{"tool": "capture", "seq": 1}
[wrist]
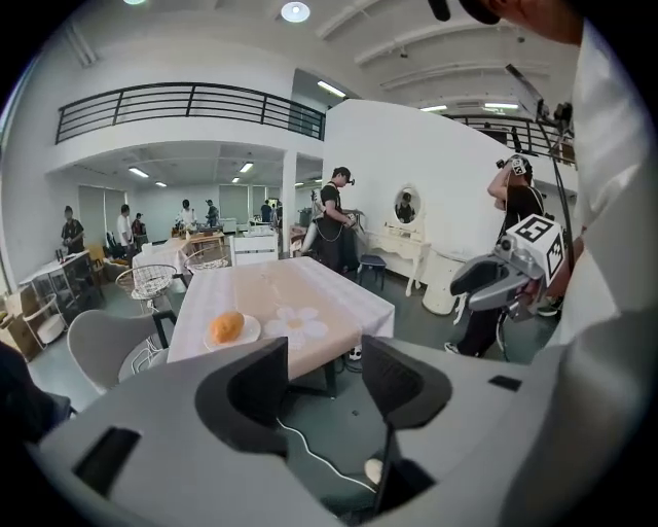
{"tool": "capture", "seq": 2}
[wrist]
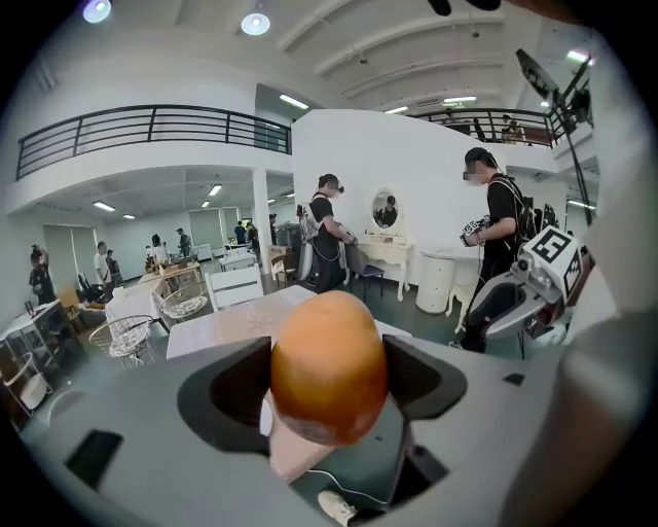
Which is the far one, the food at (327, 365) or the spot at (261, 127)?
spot at (261, 127)
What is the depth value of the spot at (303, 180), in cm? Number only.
339
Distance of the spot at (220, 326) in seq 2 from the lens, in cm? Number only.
53
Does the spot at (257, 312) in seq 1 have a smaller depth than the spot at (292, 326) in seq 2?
no
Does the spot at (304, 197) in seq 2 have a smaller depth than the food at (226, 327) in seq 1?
no
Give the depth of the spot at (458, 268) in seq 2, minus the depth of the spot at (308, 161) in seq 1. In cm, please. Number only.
-209
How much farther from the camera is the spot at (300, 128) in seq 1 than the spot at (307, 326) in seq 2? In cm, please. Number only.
312
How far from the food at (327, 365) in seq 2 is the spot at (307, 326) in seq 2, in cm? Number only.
3
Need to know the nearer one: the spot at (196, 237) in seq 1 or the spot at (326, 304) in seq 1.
spot at (326, 304) in seq 1
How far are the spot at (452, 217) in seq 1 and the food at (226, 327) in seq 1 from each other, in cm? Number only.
261
